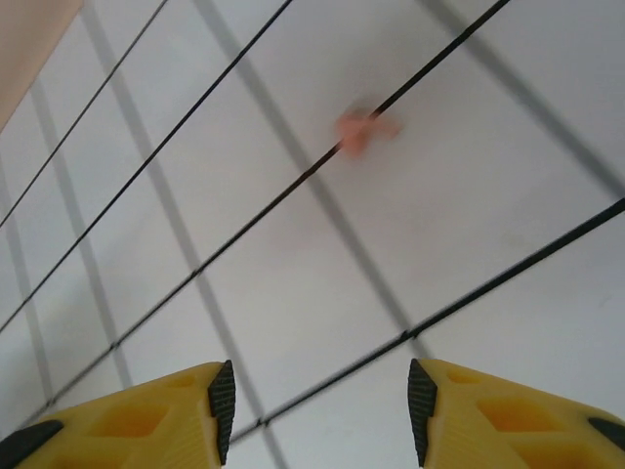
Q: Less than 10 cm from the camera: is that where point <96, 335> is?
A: No
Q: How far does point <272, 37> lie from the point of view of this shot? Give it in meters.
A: 0.237 m
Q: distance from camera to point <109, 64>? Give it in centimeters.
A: 32.6 cm
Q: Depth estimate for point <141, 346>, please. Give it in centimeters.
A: 27.1 cm
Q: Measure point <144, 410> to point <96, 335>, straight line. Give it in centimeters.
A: 27.1 cm
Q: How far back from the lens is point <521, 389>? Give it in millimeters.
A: 71 mm
